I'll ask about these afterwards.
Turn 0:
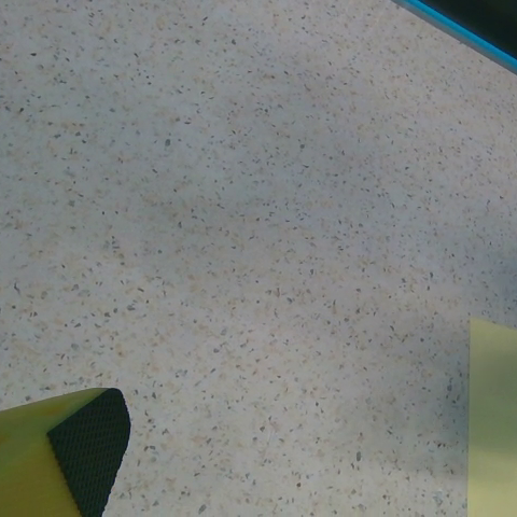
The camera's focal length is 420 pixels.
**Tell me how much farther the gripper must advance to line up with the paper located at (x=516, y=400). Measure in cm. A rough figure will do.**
Roughly 17 centimeters

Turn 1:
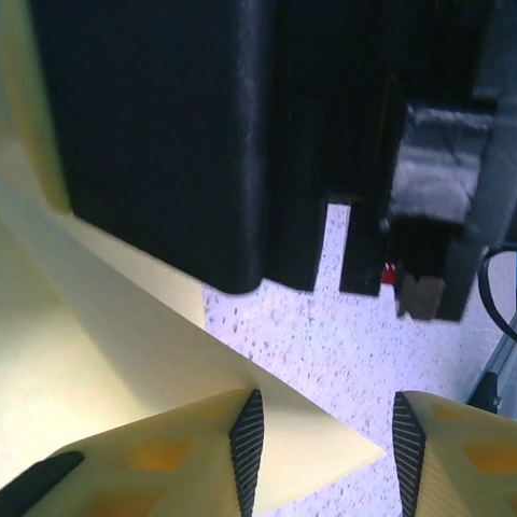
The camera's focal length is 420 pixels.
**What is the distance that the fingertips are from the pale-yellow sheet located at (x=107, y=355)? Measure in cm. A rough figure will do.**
Roughly 7 centimeters

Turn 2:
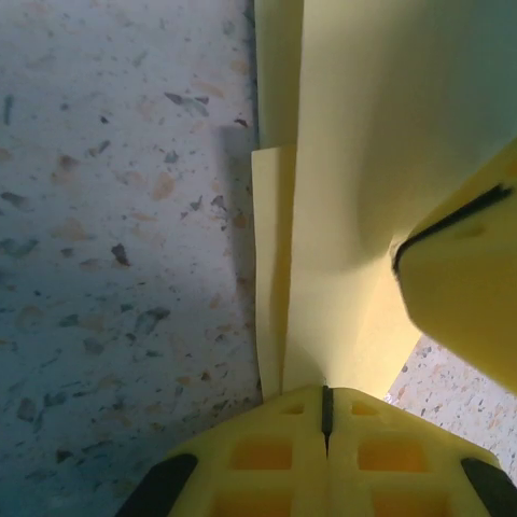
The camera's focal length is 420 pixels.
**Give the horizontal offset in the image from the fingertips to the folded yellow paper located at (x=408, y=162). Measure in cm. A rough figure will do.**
Right 2 centimeters

